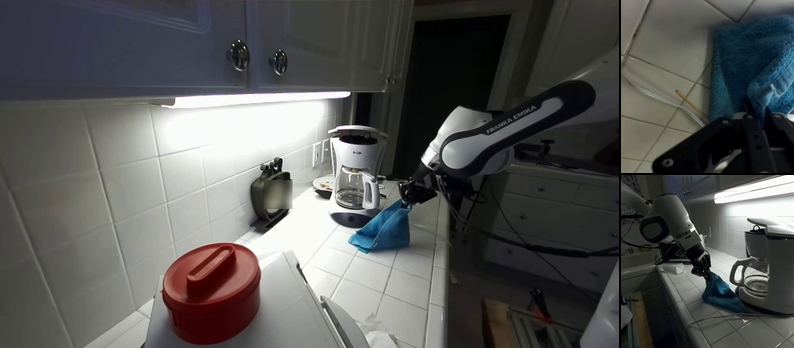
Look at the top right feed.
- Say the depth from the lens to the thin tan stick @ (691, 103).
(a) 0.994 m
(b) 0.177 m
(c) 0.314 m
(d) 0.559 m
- c
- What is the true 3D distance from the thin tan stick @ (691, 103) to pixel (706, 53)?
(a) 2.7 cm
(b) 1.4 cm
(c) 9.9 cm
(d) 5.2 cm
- c
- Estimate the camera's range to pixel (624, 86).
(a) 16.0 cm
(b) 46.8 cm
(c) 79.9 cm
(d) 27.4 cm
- d
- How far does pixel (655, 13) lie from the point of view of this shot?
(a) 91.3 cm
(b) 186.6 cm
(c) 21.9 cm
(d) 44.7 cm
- c
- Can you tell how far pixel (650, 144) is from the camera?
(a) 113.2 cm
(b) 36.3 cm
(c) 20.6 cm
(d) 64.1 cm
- b
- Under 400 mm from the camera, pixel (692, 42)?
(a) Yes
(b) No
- a
